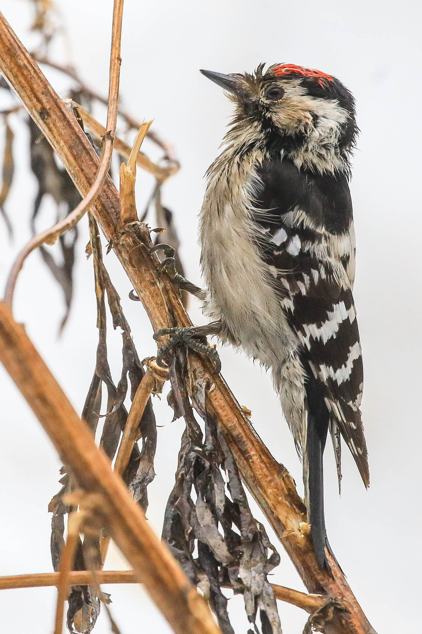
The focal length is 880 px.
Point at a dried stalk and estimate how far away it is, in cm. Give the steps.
Position in the image: (133, 424)
Edge pixels: (103, 563), (154, 363)
Size in the image = √((154 − 103)² + (563 − 363)²) = 206 px
Real size ≈ 5.7 cm
Distance from the camera = focal length × real size / size in the image = 880 × 5.7 / 206 = 24.3 cm
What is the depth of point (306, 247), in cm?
28.8
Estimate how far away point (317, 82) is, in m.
0.319
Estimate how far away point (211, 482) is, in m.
0.228
